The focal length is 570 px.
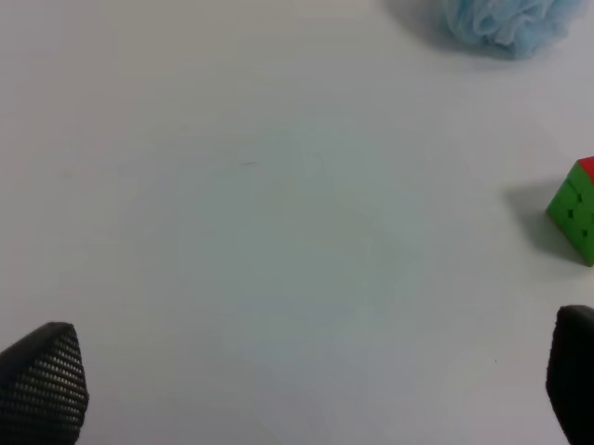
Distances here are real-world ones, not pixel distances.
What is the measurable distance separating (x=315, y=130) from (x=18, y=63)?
0.276 m

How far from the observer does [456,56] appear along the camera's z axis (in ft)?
1.753

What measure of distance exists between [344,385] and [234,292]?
0.098 m

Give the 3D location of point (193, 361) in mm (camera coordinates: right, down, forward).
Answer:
(-67, 91, 371)

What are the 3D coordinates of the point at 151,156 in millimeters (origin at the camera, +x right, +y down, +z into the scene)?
(-118, -53, 462)

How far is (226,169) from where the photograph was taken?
1.497 ft

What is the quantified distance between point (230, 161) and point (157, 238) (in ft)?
0.290

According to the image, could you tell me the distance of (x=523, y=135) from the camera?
1.583 ft

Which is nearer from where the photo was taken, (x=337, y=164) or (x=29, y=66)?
(x=337, y=164)

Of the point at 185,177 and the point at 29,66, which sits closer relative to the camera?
the point at 185,177

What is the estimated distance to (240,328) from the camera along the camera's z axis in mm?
384

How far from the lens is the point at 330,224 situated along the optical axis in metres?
0.430

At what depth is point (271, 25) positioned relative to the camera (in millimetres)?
553

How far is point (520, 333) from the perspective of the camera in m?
0.386

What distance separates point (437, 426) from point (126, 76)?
384 mm

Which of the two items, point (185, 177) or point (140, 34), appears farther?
point (140, 34)

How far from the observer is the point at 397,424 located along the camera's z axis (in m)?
0.352

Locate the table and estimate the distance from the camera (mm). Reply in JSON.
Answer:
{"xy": [261, 205], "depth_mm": 439}
